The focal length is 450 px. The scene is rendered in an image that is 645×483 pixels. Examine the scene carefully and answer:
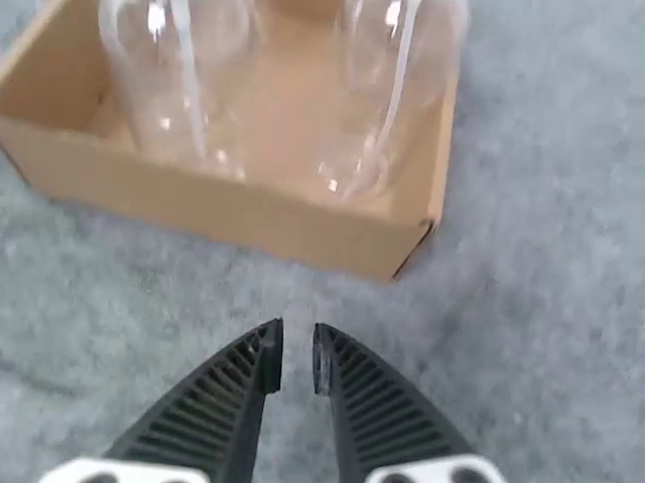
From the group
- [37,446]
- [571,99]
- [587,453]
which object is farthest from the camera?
[571,99]

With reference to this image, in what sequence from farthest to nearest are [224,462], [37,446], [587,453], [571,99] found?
[571,99]
[587,453]
[37,446]
[224,462]

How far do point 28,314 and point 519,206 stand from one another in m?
0.206

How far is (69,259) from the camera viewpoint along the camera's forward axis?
0.168 metres

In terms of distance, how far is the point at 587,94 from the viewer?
0.266 meters

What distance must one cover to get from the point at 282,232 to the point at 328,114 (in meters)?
0.079

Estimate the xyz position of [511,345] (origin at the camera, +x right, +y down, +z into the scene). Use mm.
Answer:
(71, 41, 180)

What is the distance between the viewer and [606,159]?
0.241m

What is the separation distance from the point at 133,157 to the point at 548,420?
0.574ft

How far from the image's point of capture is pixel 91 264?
0.169 meters

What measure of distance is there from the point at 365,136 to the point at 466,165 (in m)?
0.051

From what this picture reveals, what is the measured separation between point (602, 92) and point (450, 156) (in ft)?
0.400

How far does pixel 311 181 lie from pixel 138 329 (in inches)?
3.60

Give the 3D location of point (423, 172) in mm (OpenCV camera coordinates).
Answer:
(34, -26, 167)

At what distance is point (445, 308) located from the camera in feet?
0.601

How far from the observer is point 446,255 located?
7.66 inches

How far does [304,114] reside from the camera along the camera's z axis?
21.9 cm

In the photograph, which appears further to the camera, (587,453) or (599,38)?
(599,38)

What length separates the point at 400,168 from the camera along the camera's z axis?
210 millimetres

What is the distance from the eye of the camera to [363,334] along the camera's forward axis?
17.3 cm

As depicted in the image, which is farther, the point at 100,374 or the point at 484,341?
the point at 484,341

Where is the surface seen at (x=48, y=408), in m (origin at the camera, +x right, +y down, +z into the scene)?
(-0.091, 0.053, 0.146)
